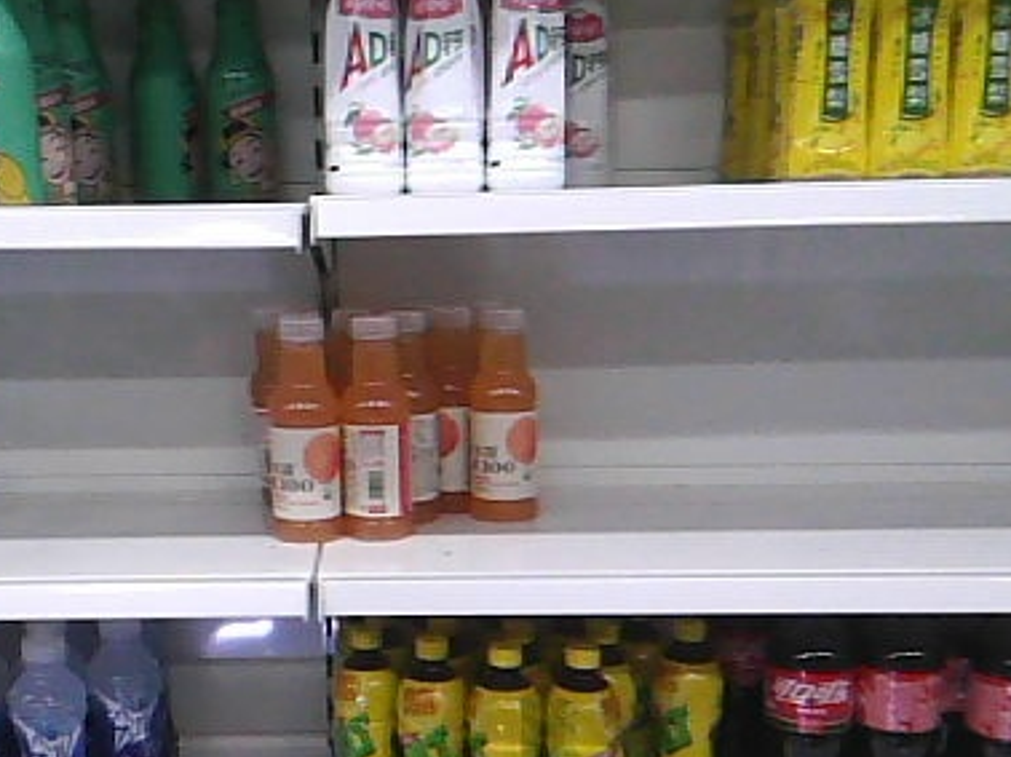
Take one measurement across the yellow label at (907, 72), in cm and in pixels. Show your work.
Real span ≈ 5.7 cm
Edge pixels: (876, 71), (951, 75)
Span in the image = √((951 - 876)² + (75 - 71)²) = 75 px
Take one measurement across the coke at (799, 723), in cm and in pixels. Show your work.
Real span ≈ 6.2 cm
Edge pixels: (766, 722), (849, 726)
Span in the image = √((849 - 766)² + (726 - 722)²) = 83 px
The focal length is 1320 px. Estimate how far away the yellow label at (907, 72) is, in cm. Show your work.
Distance from the camera = focal length × real span / span in the image = 1320 × 5.7 / 75 = 100.3 cm
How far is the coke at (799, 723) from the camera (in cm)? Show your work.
Distance from the camera = focal length × real span / span in the image = 1320 × 6.2 / 83 = 98.6 cm
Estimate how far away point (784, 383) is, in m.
1.353
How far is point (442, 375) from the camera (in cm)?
124.8
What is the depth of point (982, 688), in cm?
101.1
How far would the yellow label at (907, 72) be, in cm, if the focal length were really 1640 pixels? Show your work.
Distance from the camera = focal length × real span / span in the image = 1640 × 5.7 / 75 = 124.6 cm
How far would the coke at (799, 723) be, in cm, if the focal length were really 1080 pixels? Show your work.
Distance from the camera = focal length × real span / span in the image = 1080 × 6.2 / 83 = 80.7 cm
